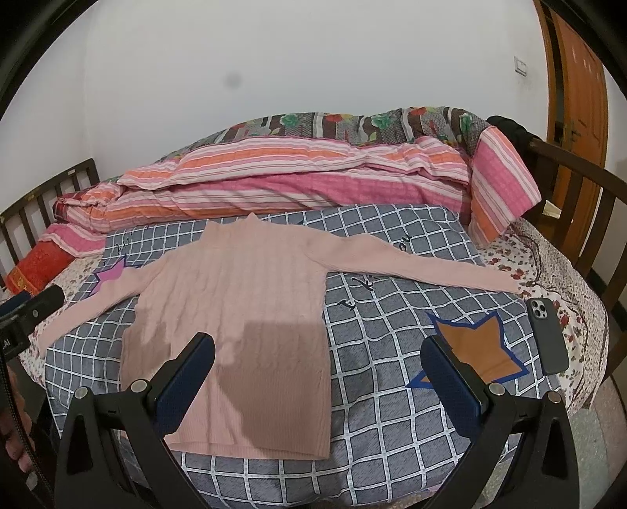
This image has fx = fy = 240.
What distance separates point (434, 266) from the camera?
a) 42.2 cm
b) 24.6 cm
a
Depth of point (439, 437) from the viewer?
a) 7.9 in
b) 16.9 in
a
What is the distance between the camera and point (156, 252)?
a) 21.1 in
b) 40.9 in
a
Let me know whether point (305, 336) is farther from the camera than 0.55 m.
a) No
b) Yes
a
